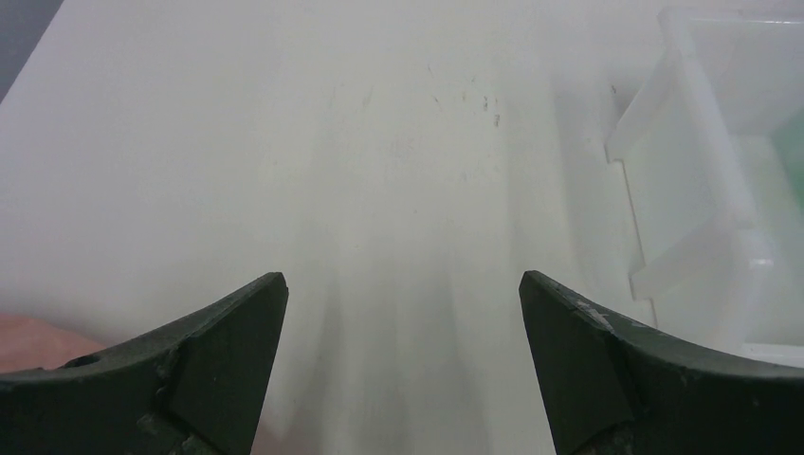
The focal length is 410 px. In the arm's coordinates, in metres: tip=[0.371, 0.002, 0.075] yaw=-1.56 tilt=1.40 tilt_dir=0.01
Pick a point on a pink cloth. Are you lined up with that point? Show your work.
Pink cloth: at (37, 346)
Where the gripper would land if lowered vertically: (407, 330)
Gap right in the picture ≈ -0.156 m
Gap up in the picture ≈ -0.014 m
Picture right, in the arm's axes = (cos(yaw), sin(yaw)) = (cos(-1.56), sin(-1.56)) = (0.011, -1.000)
Picture up, in the arm's axes = (-sin(yaw), cos(yaw)) = (1.000, 0.011)
Move = gap right × picture right + gap up × picture up = -0.156 × (0.011, -1.000) + (-0.014) × (1.000, 0.011) = (-0.016, 0.156) m
Target = tip + move = (0.371, 0.002) + (-0.016, 0.156) = (0.355, 0.158) m
Length of the move = √((-0.016)² + 0.156²) = 0.157 m
Lined up (within 0.02 m)? 0.157 ≥ 0.02, so no
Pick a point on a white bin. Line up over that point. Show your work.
White bin: at (707, 136)
Where the gripper would land if lowered vertically: (407, 330)
Gap right in the picture ≈ 0.126 m
Gap up in the picture ≈ 0.057 m
Picture right, in the arm's axes = (cos(yaw), sin(yaw)) = (cos(-1.56), sin(-1.56)) = (0.011, -1.000)
Picture up, in the arm's axes = (-sin(yaw), cos(yaw)) = (1.000, 0.011)
Move = gap right × picture right + gap up × picture up = 0.126 × (0.011, -1.000) + 0.057 × (1.000, 0.011) = (0.058, -0.125) m
Target = tip + move = (0.371, 0.002) + (0.058, -0.125) = (0.429, -0.123) m
Length of the move = √(0.058² + (-0.125)²) = 0.138 m
Lined up before moving (within 0.02 m)? 0.138 ≥ 0.02, so no
